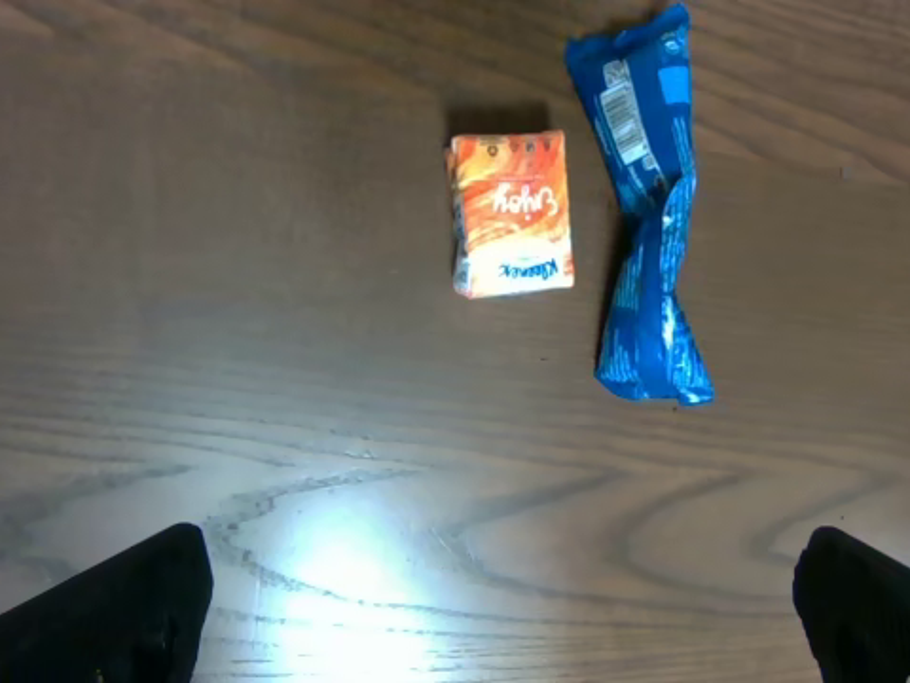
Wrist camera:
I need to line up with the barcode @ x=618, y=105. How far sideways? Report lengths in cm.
Just about 5.7 cm right.

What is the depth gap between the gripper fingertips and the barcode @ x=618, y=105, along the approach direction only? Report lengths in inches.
Still 9.5 in.

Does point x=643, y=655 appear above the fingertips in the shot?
No.

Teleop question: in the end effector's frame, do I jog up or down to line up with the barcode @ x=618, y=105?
The gripper should go up.

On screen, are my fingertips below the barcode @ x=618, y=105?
Yes.

